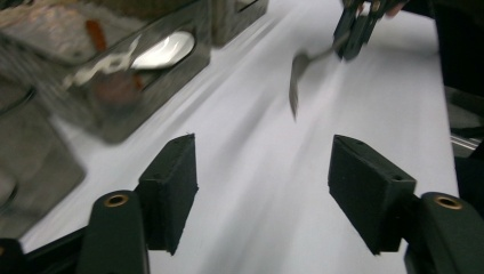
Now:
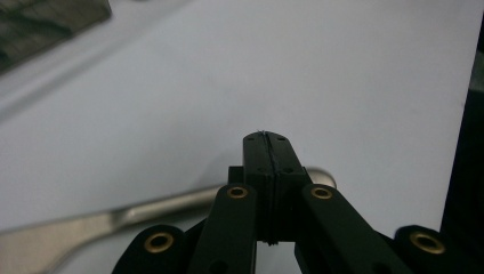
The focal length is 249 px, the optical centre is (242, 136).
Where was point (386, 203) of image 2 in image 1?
out of view
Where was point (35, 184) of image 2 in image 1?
out of view
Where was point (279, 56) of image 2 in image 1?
[270, 192]
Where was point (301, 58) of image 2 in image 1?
[293, 190]
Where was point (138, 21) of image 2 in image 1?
[116, 175]
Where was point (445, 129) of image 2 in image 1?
hidden
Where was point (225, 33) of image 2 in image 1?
[210, 173]
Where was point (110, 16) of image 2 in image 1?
[84, 176]
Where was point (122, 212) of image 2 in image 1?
out of view
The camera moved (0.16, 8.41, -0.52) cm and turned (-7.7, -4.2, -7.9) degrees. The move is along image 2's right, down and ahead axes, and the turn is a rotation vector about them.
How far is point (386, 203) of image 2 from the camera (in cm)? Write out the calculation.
Match in image 1: out of view, so can't triangulate
Estimated depth ≈ 14.1 cm
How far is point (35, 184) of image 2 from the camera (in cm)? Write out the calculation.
Match in image 1: out of view, so can't triangulate
Estimated depth ≈ 12.4 cm
